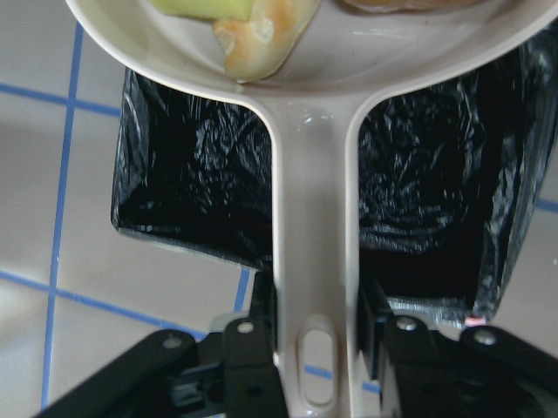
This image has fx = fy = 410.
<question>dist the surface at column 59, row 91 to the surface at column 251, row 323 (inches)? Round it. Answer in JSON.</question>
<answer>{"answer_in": 18}</answer>
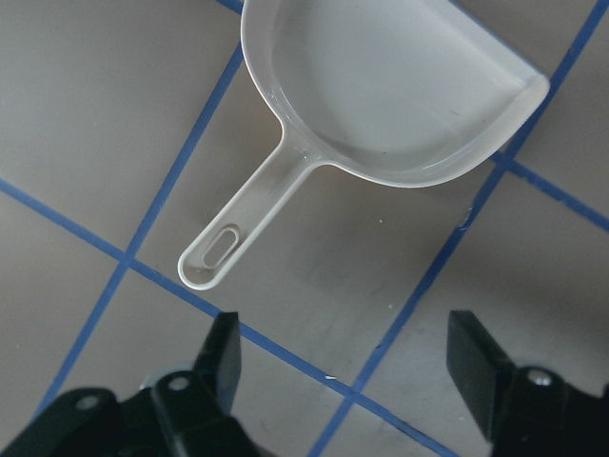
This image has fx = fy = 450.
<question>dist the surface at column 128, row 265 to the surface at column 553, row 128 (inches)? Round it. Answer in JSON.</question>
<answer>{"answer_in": 15}</answer>
